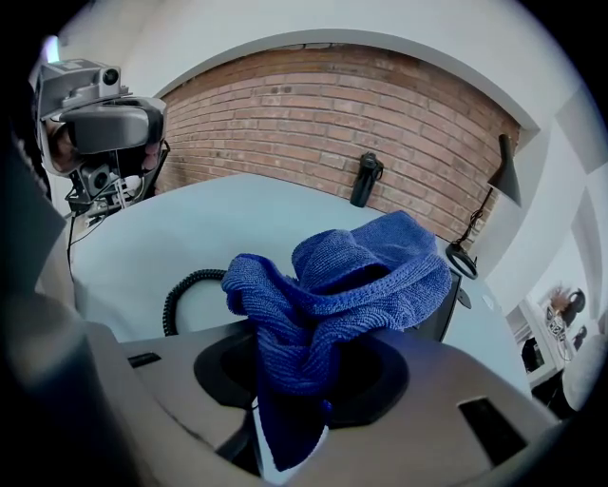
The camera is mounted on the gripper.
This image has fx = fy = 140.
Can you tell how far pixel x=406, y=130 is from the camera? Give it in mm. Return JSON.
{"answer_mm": 401}
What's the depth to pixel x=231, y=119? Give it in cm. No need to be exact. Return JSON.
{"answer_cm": 63}
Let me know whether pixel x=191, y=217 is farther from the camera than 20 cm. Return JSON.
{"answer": true}
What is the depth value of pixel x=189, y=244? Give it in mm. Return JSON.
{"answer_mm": 228}
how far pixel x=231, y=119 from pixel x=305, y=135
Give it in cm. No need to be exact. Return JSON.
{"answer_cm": 49}
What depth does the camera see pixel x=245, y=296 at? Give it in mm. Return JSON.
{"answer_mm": 79}
